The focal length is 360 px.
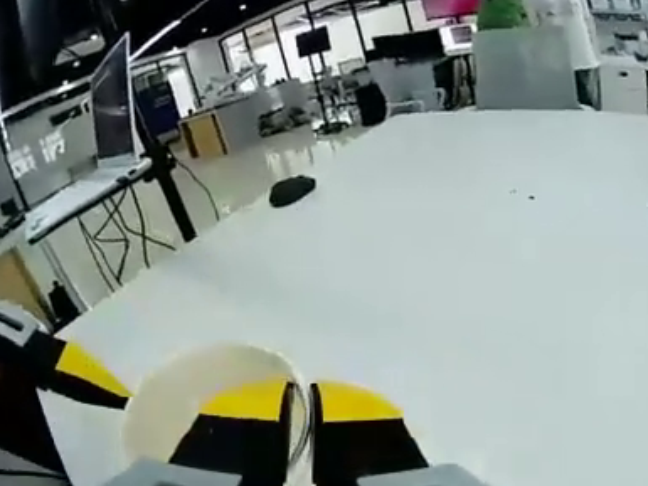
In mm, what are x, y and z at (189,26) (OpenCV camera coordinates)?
(-2129, -3466, 4621)

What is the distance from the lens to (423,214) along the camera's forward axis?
49.5 centimetres

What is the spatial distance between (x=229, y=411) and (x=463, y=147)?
2.467 ft

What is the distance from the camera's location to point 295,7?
475.5cm

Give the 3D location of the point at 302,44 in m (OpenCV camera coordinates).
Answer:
(-0.246, -2.505, 3.988)

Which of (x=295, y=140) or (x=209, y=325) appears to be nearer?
(x=209, y=325)

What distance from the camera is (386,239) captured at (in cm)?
46.1

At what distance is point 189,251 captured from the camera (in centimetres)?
57.8

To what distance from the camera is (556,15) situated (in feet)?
4.808

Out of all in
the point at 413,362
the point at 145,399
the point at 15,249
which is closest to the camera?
the point at 145,399

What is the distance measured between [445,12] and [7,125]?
20.212ft

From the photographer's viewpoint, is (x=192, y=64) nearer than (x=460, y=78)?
No

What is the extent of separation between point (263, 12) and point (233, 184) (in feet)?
11.036

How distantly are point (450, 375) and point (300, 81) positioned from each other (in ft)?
17.705

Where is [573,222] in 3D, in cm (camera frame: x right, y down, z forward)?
(32.0, -1.8, 37.4)

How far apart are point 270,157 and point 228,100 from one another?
136.9 cm

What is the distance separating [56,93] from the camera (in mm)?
4118

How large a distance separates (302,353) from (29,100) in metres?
6.299

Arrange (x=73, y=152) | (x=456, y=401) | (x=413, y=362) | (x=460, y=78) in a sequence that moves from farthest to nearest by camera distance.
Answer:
(x=73, y=152) > (x=460, y=78) > (x=413, y=362) > (x=456, y=401)

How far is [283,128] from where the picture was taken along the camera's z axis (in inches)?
198.97

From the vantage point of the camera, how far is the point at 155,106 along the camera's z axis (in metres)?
4.834

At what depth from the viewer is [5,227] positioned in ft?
4.601

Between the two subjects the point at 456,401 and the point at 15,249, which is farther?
the point at 15,249
